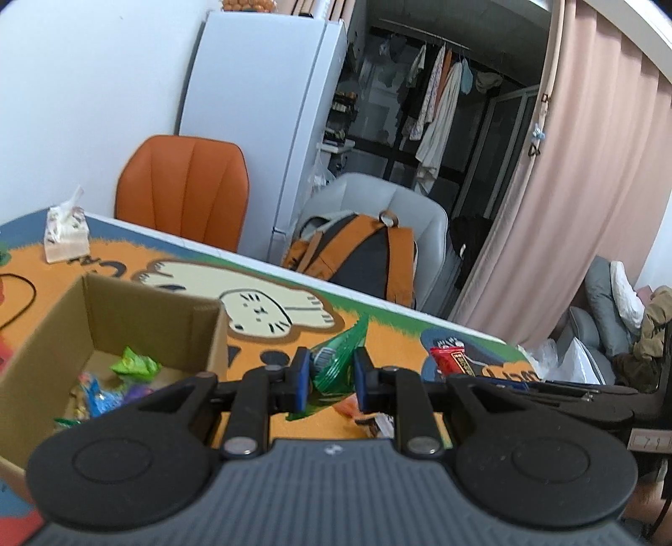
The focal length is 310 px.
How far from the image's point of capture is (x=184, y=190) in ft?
3.252

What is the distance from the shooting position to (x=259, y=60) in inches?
35.50

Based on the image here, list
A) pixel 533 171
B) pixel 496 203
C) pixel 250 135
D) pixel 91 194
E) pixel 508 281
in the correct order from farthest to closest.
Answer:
pixel 496 203 > pixel 508 281 > pixel 533 171 > pixel 250 135 > pixel 91 194

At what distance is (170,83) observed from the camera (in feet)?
2.873

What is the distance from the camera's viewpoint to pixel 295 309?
1.573 feet

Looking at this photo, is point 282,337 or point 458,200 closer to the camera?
point 282,337

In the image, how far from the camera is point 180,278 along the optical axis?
46.3cm

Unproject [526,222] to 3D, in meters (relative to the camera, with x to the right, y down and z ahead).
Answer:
(1.042, -0.310, 1.436)

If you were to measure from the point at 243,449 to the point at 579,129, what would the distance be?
1.988m

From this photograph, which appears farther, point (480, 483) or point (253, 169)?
point (253, 169)

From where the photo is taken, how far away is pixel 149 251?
1.662 feet

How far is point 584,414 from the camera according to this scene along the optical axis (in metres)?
0.108

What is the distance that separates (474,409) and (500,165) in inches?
110.92

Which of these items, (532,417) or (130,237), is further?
(130,237)

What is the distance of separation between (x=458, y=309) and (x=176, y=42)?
1917 mm

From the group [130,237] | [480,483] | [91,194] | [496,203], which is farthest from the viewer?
[496,203]

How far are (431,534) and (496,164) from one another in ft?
9.667

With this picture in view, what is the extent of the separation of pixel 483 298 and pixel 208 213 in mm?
1470

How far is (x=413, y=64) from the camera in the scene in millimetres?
2051

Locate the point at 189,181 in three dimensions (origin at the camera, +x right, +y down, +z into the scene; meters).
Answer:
(-0.507, -0.349, 0.986)

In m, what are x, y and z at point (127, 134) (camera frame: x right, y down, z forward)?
(-0.679, -0.482, 0.791)

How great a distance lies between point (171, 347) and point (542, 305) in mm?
2013

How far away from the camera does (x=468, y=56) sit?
2.158 metres
